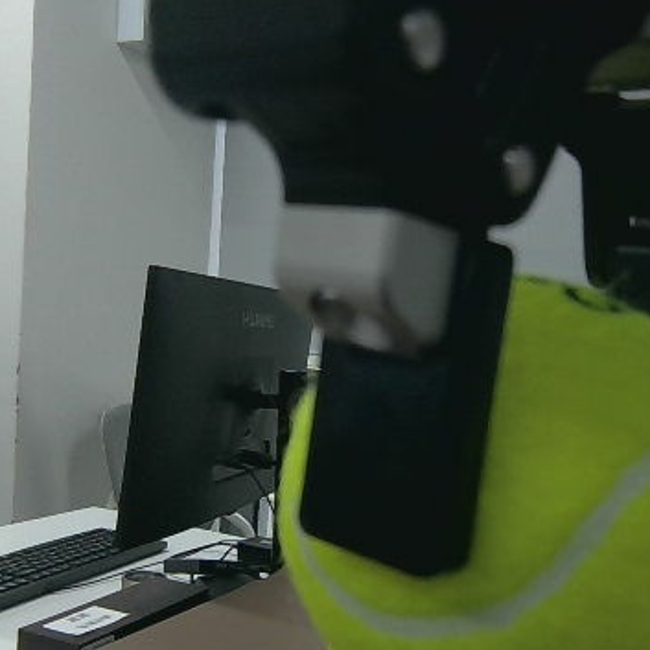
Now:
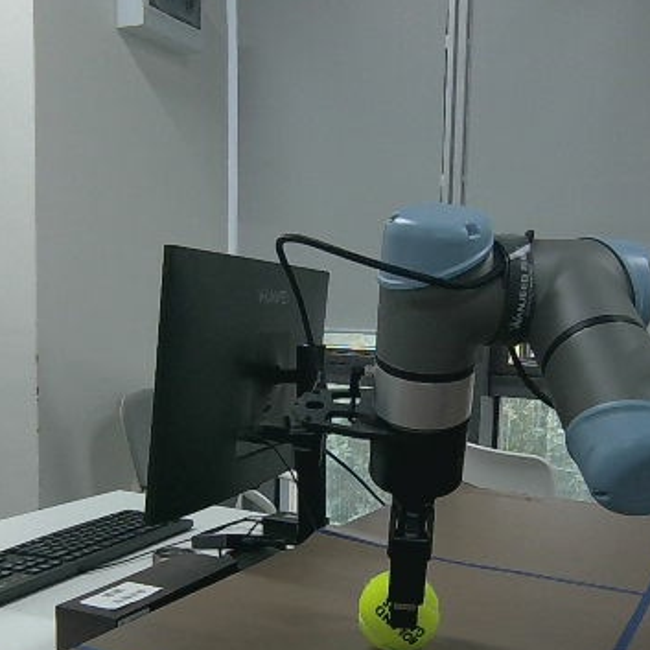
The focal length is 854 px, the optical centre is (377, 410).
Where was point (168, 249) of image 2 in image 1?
[152, 269]
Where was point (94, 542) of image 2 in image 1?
[64, 561]
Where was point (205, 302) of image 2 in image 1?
[188, 325]
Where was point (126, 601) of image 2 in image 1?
[90, 626]
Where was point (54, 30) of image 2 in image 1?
[53, 41]
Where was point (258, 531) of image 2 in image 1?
[232, 556]
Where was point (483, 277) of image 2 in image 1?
moved
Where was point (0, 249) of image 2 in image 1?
out of view
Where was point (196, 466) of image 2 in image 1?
[170, 490]
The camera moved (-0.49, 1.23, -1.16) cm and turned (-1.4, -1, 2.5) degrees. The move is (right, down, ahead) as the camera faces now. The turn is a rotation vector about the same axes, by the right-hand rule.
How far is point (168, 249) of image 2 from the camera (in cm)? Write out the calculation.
Same point in image 1: (152, 269)
Lens distortion: small
Corrected for the turn = (152, 269) rotated by (1.4, 1, -2.5) degrees = (161, 258)
Parallax in y = 258 - 249 = 9 px, too small to triangulate
Depth ~ 91.7 cm
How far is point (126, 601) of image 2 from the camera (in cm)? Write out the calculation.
Same point in image 1: (90, 626)
Lens distortion: small
Corrected for the turn = (90, 626) rotated by (1.4, 1, -2.5) degrees = (117, 615)
Parallax in y = 615 - 601 = 14 px
Pixels from centre = 615 - 410 = 205 px
Depth = (focal length * move down - pixels from centre * move ahead) / parallax = (854 * 1.23 - 205 * (-1.16)) / 14 = (1050.42 - (-237.8)) / 14 = 1288.22 / 14 = 92.0 cm
